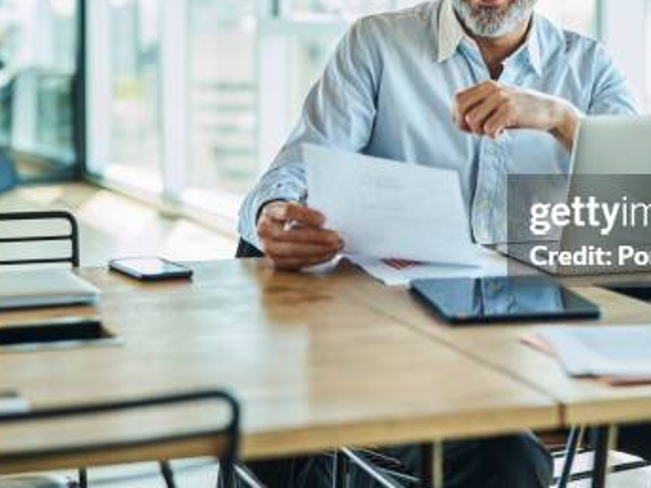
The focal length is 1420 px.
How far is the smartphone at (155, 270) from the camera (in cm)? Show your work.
Edge pixels: (107, 268), (191, 268)
True size parallel to the image plane ≈ 13.3 cm
Size in the image = 191 - 107 = 84 px
Depth = focal length · true size / size in the image = 1420 · 13.3 / 84 = 224.8 cm
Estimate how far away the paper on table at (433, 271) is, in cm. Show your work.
Edge pixels: (362, 271), (507, 263)
True size parallel to the image plane ≈ 22.9 cm
Size in the image = √((507 - 362)² + (271 - 263)²) = 145 px
Depth = focal length · true size / size in the image = 1420 · 22.9 / 145 = 224.3 cm
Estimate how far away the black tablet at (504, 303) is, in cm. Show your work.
Edge pixels: (418, 301), (583, 296)
True size parallel to the image plane ≈ 22.7 cm
Size in the image = √((583 - 418)² + (301 - 296)²) = 165 px
Depth = focal length · true size / size in the image = 1420 · 22.7 / 165 = 195.4 cm
